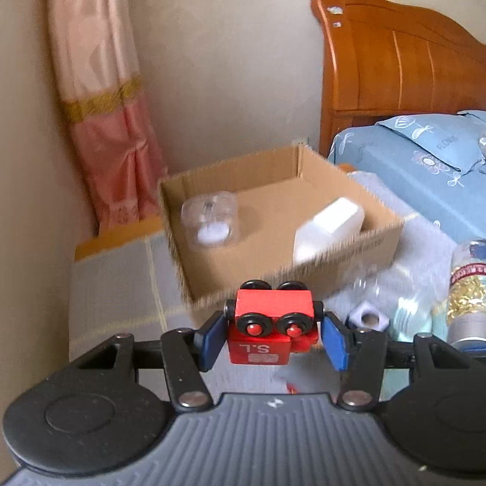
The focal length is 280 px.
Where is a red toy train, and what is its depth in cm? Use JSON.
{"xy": [270, 324], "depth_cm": 13.0}
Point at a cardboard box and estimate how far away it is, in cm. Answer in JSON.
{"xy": [283, 186], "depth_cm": 46.7}
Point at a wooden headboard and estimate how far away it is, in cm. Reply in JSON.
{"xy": [393, 60], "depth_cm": 90.7}
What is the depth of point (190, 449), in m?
0.04
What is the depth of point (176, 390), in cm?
6.3
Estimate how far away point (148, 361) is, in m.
0.09
